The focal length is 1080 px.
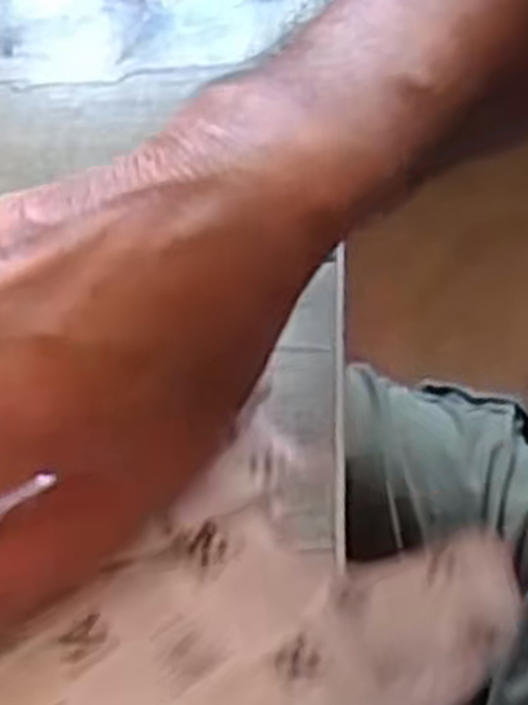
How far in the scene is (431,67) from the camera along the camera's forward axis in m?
0.305

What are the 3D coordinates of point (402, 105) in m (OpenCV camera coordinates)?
(0.038, -0.068, 0.293)

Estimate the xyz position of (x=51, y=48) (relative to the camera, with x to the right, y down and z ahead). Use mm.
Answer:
(-96, -137, 471)

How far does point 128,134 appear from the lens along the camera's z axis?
441 mm

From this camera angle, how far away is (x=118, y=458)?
26.8 centimetres

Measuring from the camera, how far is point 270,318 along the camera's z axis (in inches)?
10.78

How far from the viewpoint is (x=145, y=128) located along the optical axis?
1.443ft

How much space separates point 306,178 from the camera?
0.886ft

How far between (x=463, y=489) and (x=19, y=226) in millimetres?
318

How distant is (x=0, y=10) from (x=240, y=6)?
11.4 cm

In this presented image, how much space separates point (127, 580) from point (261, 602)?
36 millimetres

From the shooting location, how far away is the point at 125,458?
0.882ft

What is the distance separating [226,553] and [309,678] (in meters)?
0.037

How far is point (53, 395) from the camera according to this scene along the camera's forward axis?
255 mm

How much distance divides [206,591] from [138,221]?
98mm

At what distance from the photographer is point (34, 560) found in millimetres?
283

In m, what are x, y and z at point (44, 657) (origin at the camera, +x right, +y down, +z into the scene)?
(-0.057, 0.078, 0.290)
